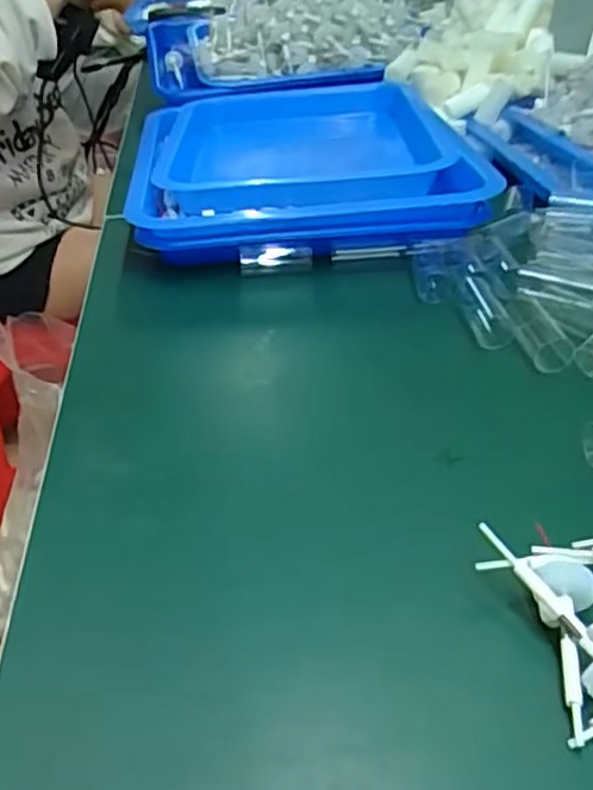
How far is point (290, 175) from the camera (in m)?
0.589
